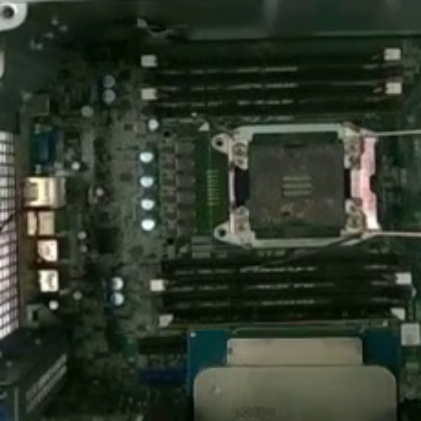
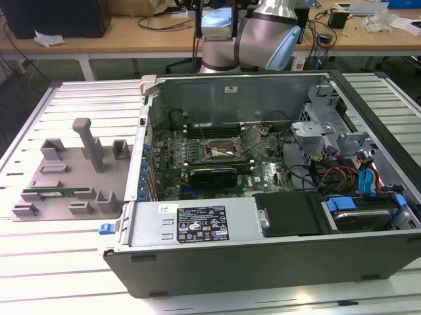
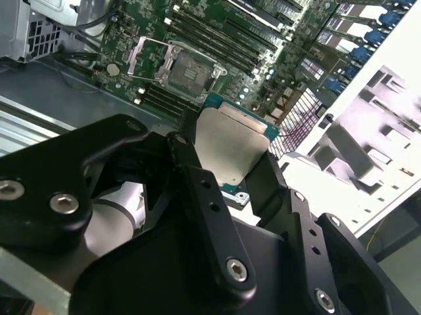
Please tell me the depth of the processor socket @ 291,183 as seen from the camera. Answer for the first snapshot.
452 millimetres

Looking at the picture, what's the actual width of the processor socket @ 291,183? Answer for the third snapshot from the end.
87 millimetres

